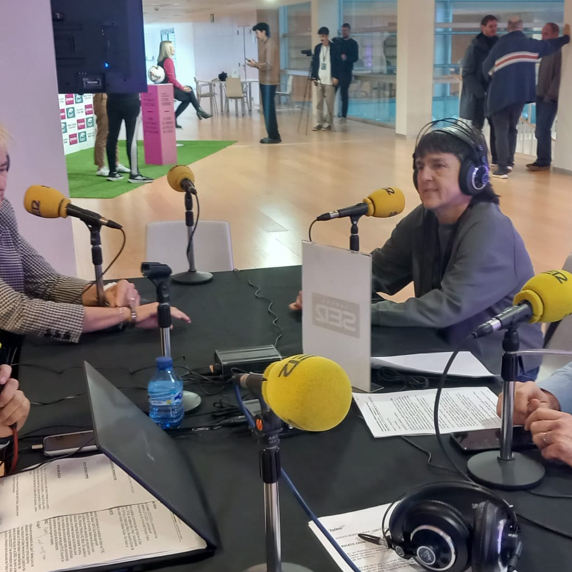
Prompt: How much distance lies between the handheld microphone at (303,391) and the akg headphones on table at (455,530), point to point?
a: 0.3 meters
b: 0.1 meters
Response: a

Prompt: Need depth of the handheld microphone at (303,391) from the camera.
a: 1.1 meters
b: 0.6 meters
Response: a

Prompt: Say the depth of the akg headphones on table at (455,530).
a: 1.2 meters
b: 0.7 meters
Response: a

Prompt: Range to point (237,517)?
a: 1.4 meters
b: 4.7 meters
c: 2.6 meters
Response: a

